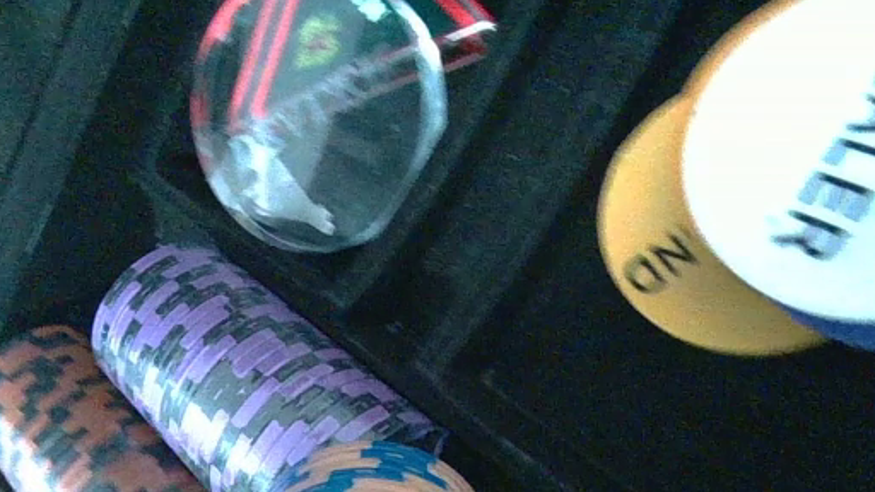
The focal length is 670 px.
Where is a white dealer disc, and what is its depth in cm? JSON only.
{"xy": [792, 142], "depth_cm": 9.3}
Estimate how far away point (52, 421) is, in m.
0.156
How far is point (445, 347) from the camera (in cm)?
12.5
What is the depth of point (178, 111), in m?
0.169
